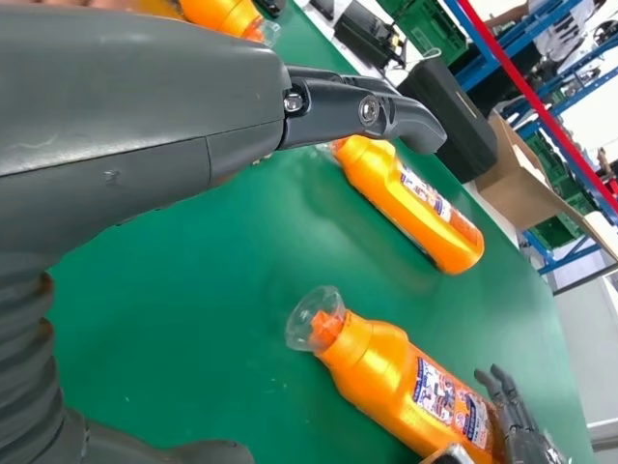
1. Camera distance of point (97,412)?
0.241 m.
2. How far is point (66,279) from where the picture was taken?
0.271 m.
3. What depth does the camera see point (303,341) at?
0.343 m.
